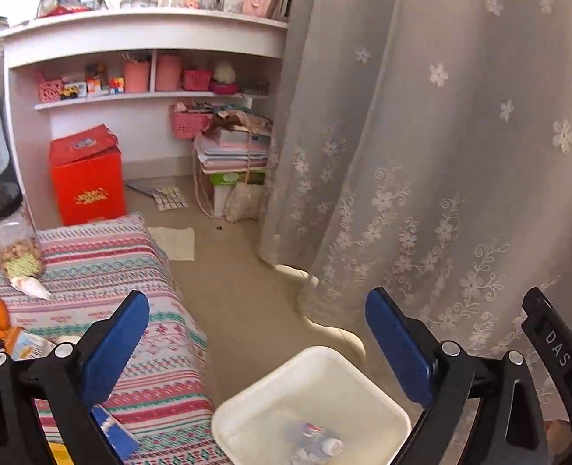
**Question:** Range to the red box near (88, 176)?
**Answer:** approx. 68.3 cm

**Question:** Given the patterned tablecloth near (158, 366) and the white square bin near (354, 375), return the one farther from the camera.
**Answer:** the white square bin

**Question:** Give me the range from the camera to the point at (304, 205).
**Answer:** approx. 72.3 cm

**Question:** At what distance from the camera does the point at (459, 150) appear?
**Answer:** approx. 37.1 cm

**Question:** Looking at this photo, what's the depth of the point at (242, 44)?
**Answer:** approx. 65.2 cm

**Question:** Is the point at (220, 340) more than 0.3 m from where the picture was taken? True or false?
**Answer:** true

